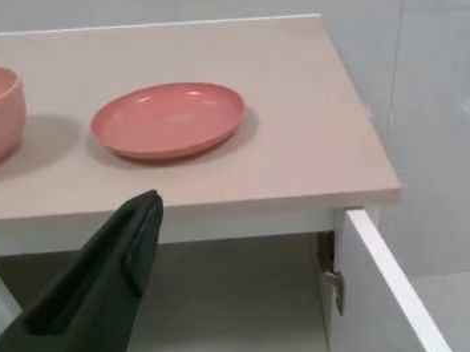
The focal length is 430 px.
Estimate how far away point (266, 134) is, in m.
0.470
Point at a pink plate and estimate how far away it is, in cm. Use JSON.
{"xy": [163, 122], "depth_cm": 50.3}
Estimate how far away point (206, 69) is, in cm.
62.3
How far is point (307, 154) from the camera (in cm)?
43.5
